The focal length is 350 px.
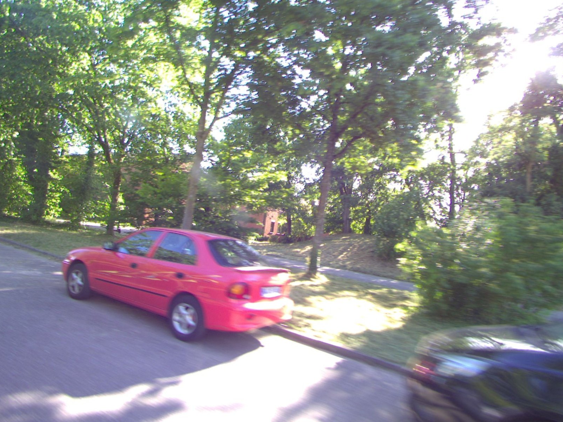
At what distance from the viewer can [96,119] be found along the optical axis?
42.7 ft

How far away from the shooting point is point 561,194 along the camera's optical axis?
17093 millimetres

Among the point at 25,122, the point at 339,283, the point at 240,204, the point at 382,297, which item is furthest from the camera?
the point at 25,122

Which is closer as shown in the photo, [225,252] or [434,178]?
[225,252]

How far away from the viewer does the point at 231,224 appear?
1153 cm

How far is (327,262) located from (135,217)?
10.2 m

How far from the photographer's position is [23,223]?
15.6 meters

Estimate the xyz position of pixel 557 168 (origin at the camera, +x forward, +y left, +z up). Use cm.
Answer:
(1744, -1386, 206)

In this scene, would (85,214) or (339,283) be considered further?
(85,214)

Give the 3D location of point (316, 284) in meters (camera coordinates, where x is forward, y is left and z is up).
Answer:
(10.31, -1.05, -2.12)

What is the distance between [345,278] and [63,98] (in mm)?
12584

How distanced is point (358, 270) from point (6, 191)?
56.5ft

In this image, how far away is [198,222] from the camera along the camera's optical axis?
1191cm

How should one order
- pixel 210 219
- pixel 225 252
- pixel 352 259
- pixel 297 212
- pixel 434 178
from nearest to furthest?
pixel 225 252 < pixel 210 219 < pixel 352 259 < pixel 434 178 < pixel 297 212

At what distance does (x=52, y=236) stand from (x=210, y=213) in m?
5.69

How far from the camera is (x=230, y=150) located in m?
13.4

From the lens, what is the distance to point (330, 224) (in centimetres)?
3238

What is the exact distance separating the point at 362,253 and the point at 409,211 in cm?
375

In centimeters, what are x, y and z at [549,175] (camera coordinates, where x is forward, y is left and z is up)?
(1629, -1257, 158)

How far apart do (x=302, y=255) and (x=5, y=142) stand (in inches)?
641

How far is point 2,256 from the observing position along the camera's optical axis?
8.44 meters

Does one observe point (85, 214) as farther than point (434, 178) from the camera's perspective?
No

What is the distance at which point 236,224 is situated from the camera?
12.6 meters
